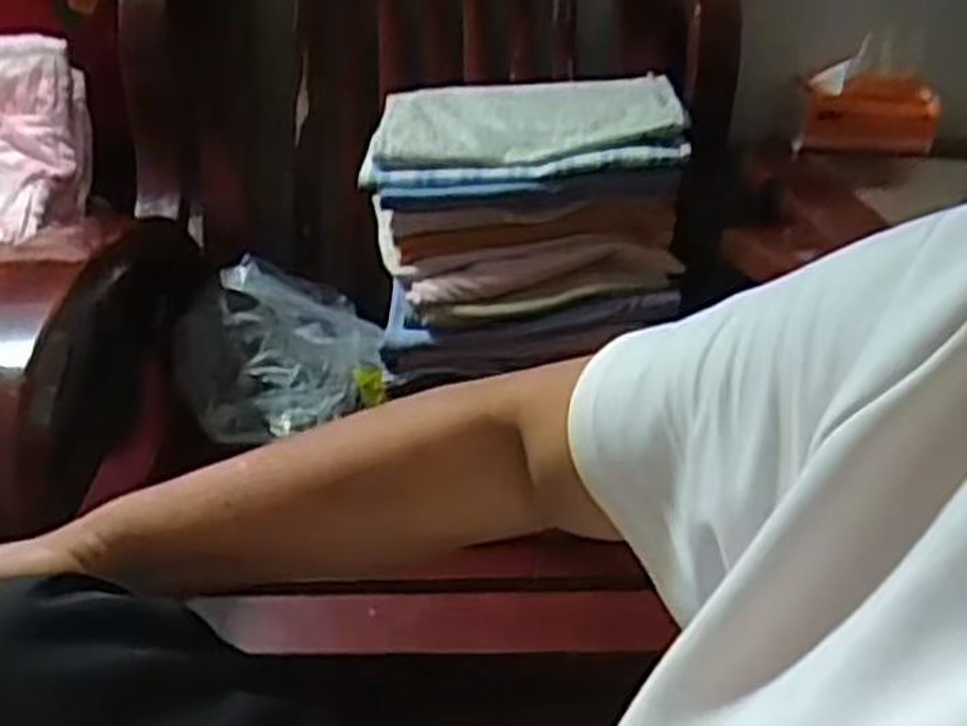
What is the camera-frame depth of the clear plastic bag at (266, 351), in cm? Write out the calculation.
Edge pixels: (172, 349), (380, 349)
Physical size across the view ≈ 21.1 cm
Size in the image = 380 - 172 = 208 px
Focal length ≈ 1020 px
Depth = focal length · physical size / size in the image = 1020 · 21.1 / 208 = 103.5 cm
